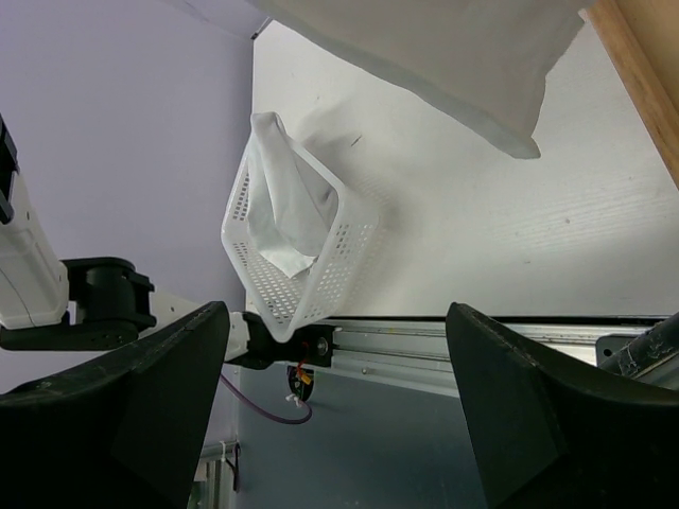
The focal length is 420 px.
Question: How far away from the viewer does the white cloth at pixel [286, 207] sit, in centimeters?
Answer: 62.4

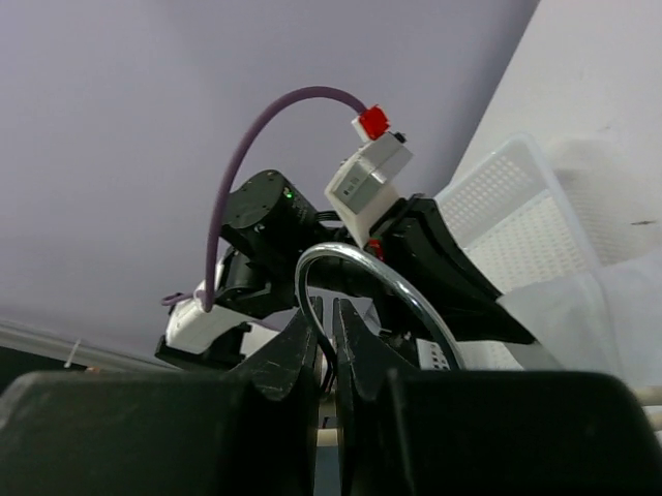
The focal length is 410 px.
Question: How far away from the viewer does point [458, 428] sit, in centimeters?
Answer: 3.0

